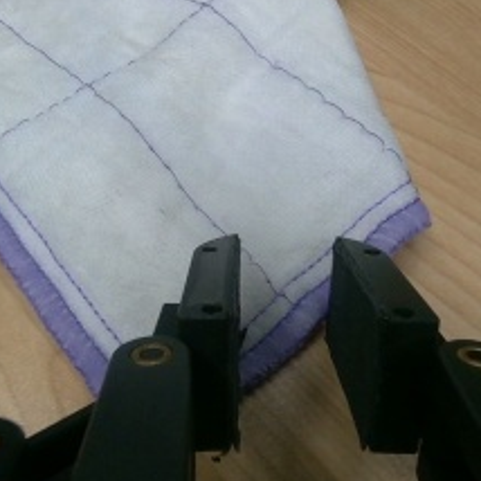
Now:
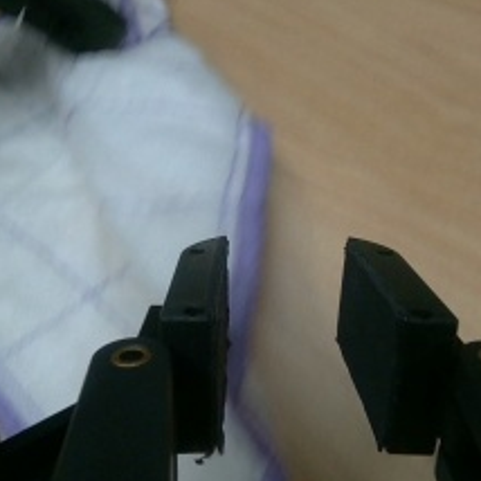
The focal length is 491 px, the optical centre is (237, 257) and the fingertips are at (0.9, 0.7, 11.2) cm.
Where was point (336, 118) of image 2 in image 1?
[375, 21]
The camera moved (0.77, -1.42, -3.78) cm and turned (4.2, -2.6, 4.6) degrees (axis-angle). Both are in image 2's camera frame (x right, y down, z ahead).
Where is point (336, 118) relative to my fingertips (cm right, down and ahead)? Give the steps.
Match in image 1: (375, 21)
Lens distortion: small
Corrected for the turn = (375, 21) rotated by (-4.2, 2.6, -4.6) degrees = (377, 50)
Parallax in y = 50 − 118 = -68 px
Pixels from centre = 50 − 257 = -207 px
Depth = (focal length × move down − pixels from centre × move ahead) ÷ parallax = (491 × (-1.42) − (-207) × (-3.78)) ÷ (-68) = (-697.22 − 782.46) ÷ (-68) = -1479.68 ÷ (-68) = 21.8 cm
Right of the camera = (x − centre x) × depth ÷ focal length = (336 − 237) × 21.8 ÷ 491 = 4.4 cm
Down from the camera = (y − centre y) × depth ÷ focal length = (118 − 257) × 21.8 ÷ 491 = -6.2 cm
From the fingertips = (right, down, depth) − fingertips = (4.4, -6.2, 21.8) − (0.9, 0.7, 11.2) = (3.5, -6.9, 10.6) cm
Between the fingers? no
